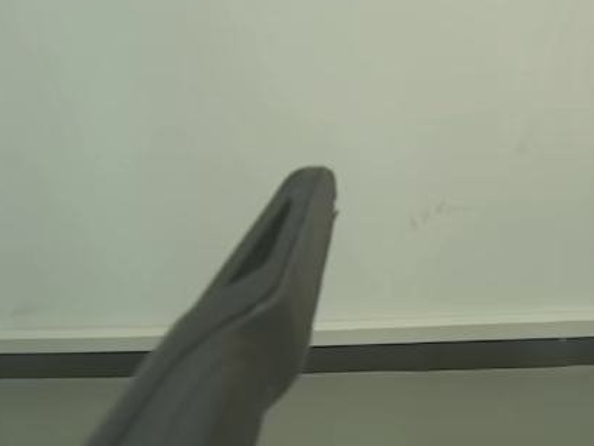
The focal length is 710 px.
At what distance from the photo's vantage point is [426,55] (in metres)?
0.64

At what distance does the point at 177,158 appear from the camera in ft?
2.52

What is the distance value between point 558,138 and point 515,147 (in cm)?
4.4

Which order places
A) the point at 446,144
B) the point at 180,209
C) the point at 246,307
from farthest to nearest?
1. the point at 180,209
2. the point at 446,144
3. the point at 246,307

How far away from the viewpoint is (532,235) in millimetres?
695

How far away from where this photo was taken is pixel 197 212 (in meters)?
0.79

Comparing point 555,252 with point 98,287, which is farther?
point 98,287

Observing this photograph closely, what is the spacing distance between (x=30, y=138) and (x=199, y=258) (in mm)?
206

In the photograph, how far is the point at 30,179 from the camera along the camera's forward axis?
32.60 inches

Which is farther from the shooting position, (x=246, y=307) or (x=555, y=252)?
(x=555, y=252)

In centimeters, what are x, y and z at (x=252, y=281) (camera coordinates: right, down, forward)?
(-0.5, 0.7, 9.6)

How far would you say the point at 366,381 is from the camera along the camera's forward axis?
824mm

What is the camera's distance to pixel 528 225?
690 mm

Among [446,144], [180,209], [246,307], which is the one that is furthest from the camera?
[180,209]

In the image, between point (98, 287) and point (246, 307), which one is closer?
point (246, 307)

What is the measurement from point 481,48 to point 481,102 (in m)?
0.05

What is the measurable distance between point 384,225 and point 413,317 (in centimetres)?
12.0

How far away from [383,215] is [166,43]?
26.7 centimetres

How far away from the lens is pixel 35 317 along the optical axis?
0.92 meters

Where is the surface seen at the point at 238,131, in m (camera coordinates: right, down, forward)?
(-0.056, -0.092, 0.734)

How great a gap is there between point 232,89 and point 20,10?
21.0 cm

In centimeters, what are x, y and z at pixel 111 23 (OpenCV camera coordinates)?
(-17.0, -19.0, 71.6)

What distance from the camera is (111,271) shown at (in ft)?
2.82
